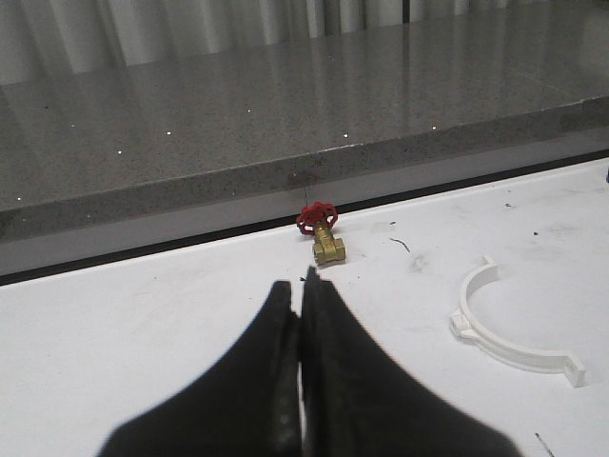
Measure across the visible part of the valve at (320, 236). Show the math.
True span ≈ 7.2 cm
Edge pixels: (313, 204), (326, 262)
Span in the image = √((326 - 313)² + (262 - 204)²) = 59 px
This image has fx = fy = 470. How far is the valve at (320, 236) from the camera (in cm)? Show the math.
Distance = focal length × true span / span in the image = 470 × 7.2 / 59 = 57.4 cm
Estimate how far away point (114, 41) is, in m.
1.07
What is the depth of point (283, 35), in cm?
112.0
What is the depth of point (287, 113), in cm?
69.0
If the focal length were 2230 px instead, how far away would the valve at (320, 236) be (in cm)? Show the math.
Distance = focal length × true span / span in the image = 2230 × 7.2 / 59 = 272.1 cm
